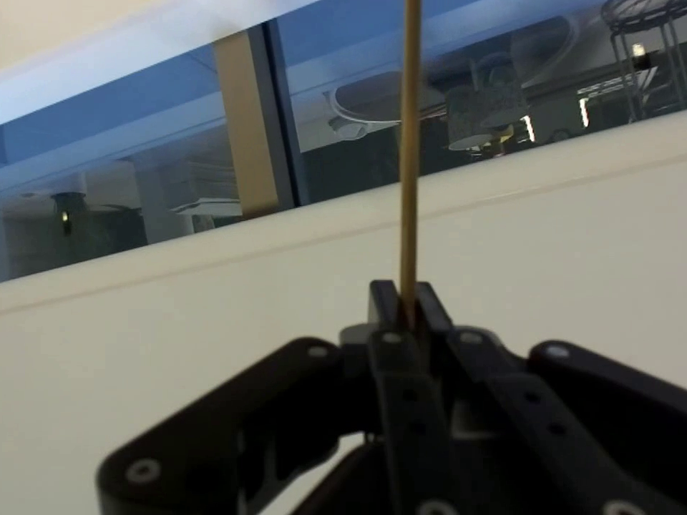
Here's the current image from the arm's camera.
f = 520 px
Q1. What is the distance between the camera and the spot at pixel 174,35, in centimeters? Return JSON.
A1. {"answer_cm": 55}

Q2. What is the distance between the camera and the spot at pixel 191,129, in centimeters? Return JSON.
A2. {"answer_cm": 83}

Q3. What is the distance between the camera and the spot at pixel 653,387, in centimeters? Return JSON.
A3. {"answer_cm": 11}

Q4. What is the distance between the camera and the spot at pixel 216,41, in centimeters? Return JSON.
A4. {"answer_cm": 59}

Q5. What is the distance between the camera and the spot at pixel 422,487, in centimeters? Return JSON.
A5. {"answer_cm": 7}

Q6. What is the distance between the camera and the spot at pixel 536,312, in centimeters? Return JSON.
A6. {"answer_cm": 46}

Q7. Camera-to-spot at pixel 607,350 range, in centimeters? Return JSON.
A7. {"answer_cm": 45}

